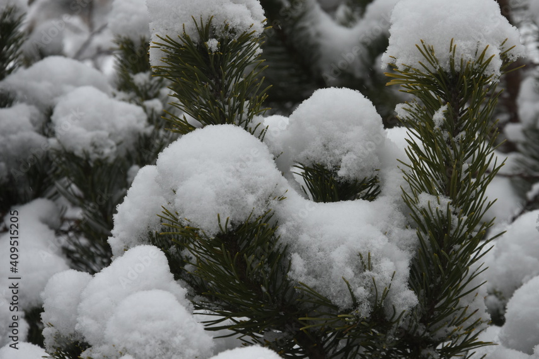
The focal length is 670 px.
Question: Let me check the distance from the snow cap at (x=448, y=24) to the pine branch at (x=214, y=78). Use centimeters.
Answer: roughly 21.8 cm

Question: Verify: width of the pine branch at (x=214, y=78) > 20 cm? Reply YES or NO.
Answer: NO

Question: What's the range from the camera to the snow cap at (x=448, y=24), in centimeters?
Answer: Its depth is about 57.6 cm.

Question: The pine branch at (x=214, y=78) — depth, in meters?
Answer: 0.628 m or so.

